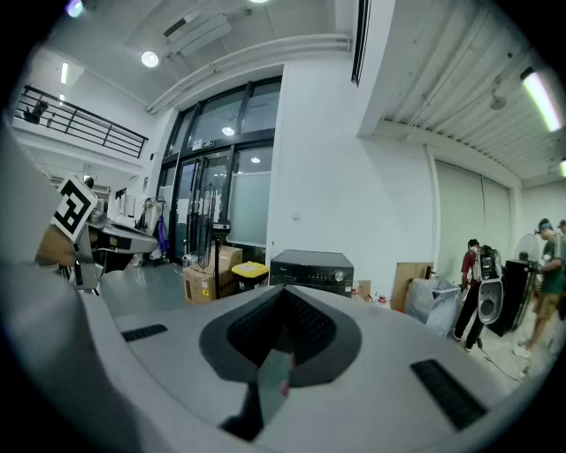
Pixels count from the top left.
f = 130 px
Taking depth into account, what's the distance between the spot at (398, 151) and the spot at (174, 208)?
Estimated: 14.5 feet.
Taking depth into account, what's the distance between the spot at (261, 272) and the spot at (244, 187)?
Estimated: 4.8 feet.
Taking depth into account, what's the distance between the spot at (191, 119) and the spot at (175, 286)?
Estimated: 13.1 feet.
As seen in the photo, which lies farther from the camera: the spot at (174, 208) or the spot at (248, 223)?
It's the spot at (174, 208).
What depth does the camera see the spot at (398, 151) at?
4.5 feet or so.
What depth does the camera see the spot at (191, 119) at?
Approximately 8.6 feet.
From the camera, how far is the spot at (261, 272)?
Roughly 4.9 feet.
